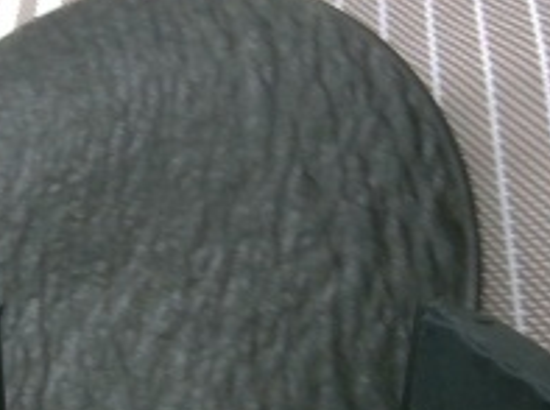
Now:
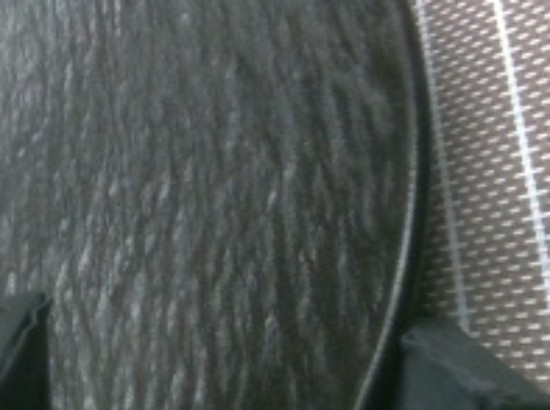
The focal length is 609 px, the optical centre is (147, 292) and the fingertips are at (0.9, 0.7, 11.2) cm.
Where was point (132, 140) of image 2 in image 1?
[184, 208]
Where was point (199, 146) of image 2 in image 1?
[257, 230]
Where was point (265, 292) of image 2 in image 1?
[321, 365]
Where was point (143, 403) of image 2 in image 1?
out of view
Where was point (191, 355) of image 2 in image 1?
[240, 406]
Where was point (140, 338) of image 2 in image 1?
[185, 383]
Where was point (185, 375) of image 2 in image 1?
out of view
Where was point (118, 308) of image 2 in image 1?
[160, 353]
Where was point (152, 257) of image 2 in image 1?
[200, 315]
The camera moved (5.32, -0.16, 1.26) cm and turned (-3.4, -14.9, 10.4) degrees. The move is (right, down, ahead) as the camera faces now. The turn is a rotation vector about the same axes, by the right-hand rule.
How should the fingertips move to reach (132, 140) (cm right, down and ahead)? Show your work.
Same point in image 1: (184, 208)
Lens distortion: small
Corrected for the turn = (184, 208) rotated by (3.4, 14.9, -10.4) degrees = (329, 145)
Parallax in x = 329 − 132 = 197 px
Pixels from centre = 329 − 147 = 182 px
Depth = (focal length × move right − pixels from centre × move ahead) / parallax = (609 × 5.32 − 182 × 1.26) / 197 = (3239.88 − 229.32) / 197 = 3010.56 / 197 = 15.3 cm
Right of the camera = (x − centre x) × depth / focal length = (132 − 147) × 15.3 / 609 = -0.4 cm
Down from the camera = (y − centre y) × depth / focal length = (140 − 292) × 15.3 / 609 = -3.8 cm
From the fingertips = (right, down, depth) − fingertips = (-0.4, -3.8, 15.3) − (0.9, 0.7, 11.2) = (-1.3, -4.5, 4.1) cm
Between the fingers? no
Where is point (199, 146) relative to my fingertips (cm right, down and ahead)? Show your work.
Same point in image 1: (257, 230)
Lens distortion: small
Corrected for the turn = (257, 230) rotated by (3.4, 14.9, -10.4) degrees = (415, 150)
Parallax in x = 415 − 199 = 216 px
Pixels from centre = 415 − 147 = 268 px
Depth = (focal length × move right − pixels from centre × move ahead) / parallax = (609 × 5.32 − 268 × 1.26) / 216 = (3239.88 − 337.68) / 216 = 2902.2 / 216 = 13.4 cm
Right of the camera = (x − centre x) × depth / focal length = (199 − 147) × 13.4 / 609 = 1.1 cm
Down from the camera = (y − centre y) × depth / focal length = (146 − 292) × 13.4 / 609 = -3.2 cm
From the fingertips = (right, down, depth) − fingertips = (1.1, -3.2, 13.4) − (0.9, 0.7, 11.2) = (0.2, -3.9, 2.2) cm
Between the fingers? no
